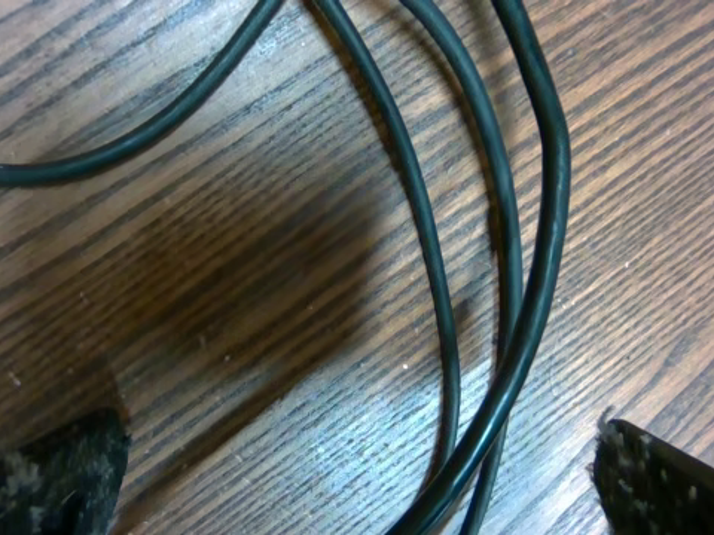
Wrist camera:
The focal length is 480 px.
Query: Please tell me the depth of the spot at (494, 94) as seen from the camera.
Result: Depth: 10.4 cm.
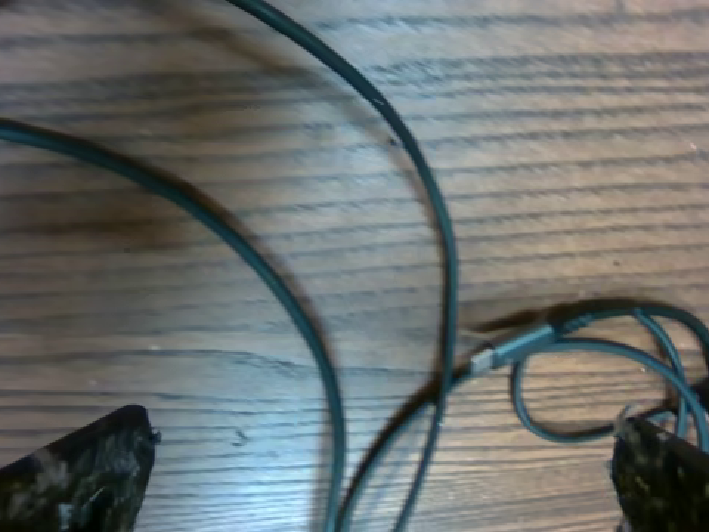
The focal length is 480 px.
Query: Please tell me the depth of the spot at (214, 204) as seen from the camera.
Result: Depth: 12.9 cm.
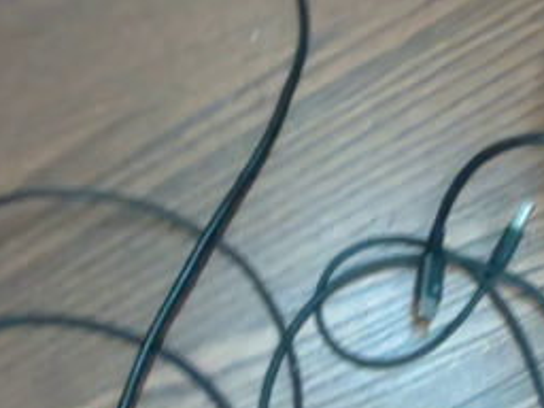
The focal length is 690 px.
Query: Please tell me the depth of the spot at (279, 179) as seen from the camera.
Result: Depth: 33.3 cm.
